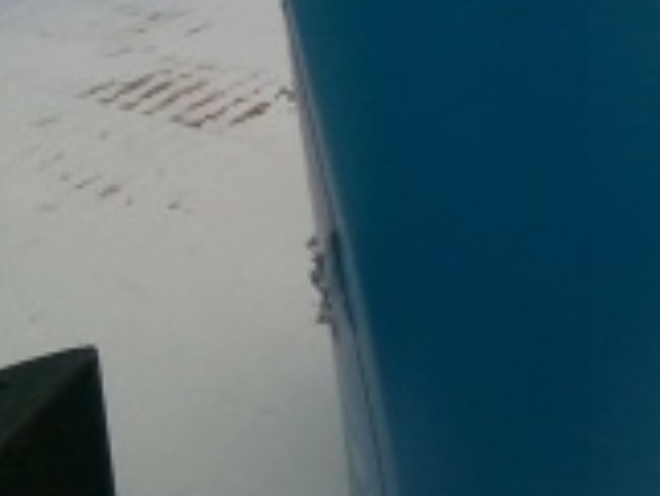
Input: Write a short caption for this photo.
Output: Blue object beside a scuffed pale surface
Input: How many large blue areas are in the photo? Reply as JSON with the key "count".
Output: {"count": 1}
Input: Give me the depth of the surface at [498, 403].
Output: 0.075 metres
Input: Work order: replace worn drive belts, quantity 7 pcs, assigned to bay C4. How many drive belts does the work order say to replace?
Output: The work order says to replace 7 pcs.
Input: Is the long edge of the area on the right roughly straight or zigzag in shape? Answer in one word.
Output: Straight
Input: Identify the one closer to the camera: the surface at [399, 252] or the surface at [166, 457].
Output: the surface at [399, 252]
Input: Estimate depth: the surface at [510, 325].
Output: 0.071 metres
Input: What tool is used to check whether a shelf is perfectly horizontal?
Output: A spirit level
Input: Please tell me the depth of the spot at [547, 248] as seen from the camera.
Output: 0.067 metres
